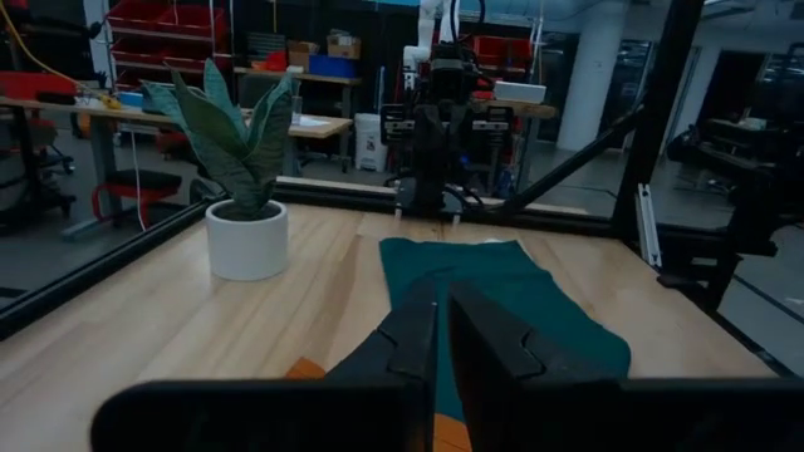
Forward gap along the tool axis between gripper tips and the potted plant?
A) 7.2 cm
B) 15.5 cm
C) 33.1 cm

C

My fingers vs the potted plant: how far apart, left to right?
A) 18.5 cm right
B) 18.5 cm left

B

